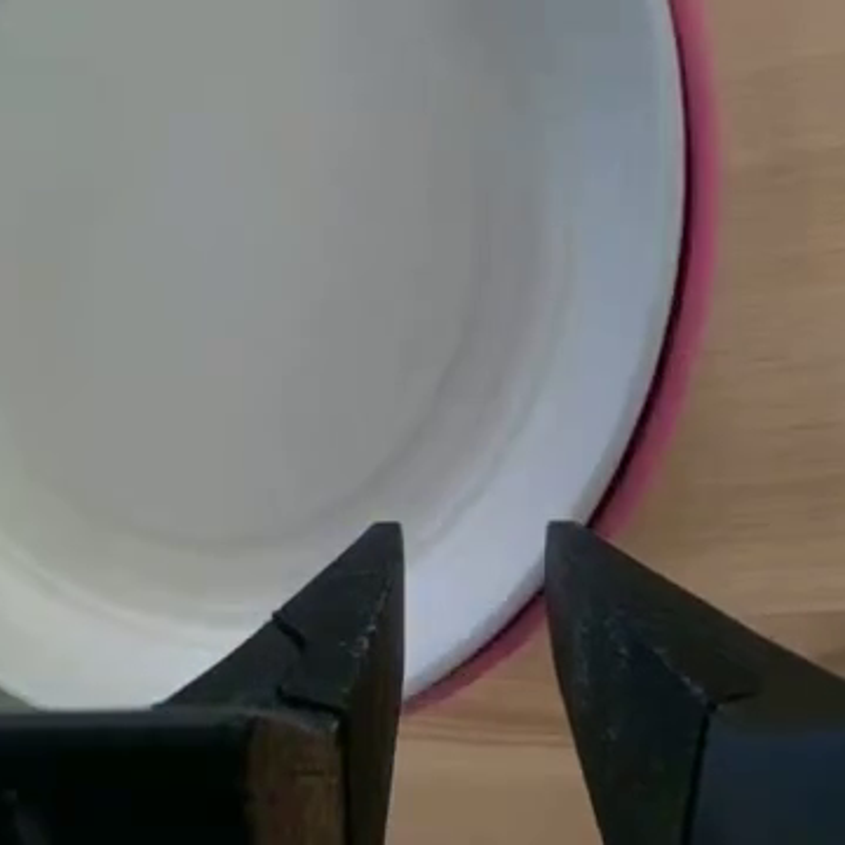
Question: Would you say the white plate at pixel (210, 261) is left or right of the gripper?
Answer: left

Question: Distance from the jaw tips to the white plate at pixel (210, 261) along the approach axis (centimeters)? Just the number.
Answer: 8.1

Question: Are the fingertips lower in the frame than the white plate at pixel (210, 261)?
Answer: yes

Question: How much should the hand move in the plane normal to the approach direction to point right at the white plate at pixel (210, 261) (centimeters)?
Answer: left 5.6, then up 2.9

